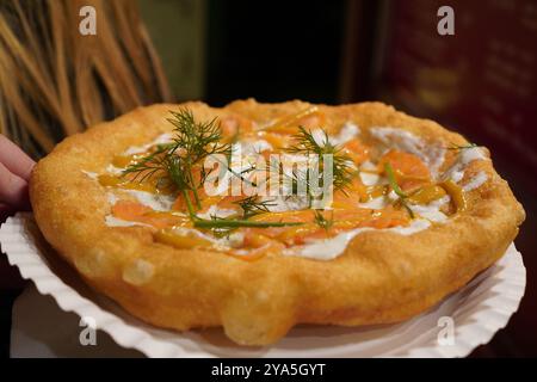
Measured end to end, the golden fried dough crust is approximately 7 inches.
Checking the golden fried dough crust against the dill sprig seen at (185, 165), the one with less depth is the golden fried dough crust.
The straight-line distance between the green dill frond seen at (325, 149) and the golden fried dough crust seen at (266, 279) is 4 inches.
